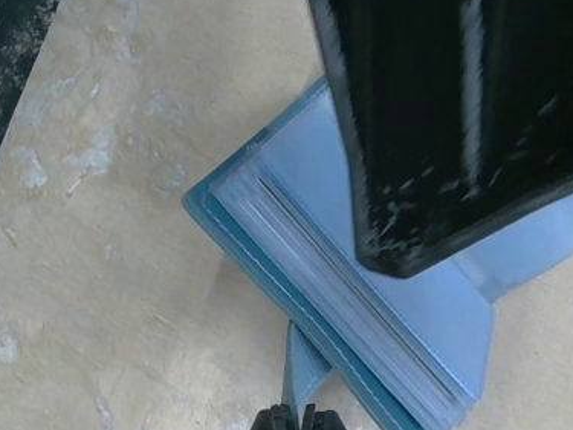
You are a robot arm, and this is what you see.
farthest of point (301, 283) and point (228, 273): point (228, 273)
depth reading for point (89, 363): 0.216 m
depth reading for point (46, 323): 0.215 m
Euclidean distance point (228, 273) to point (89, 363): 0.055 m
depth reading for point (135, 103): 0.227 m
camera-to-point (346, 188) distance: 0.192 m
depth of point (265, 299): 0.230 m
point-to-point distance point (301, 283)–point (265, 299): 0.057 m
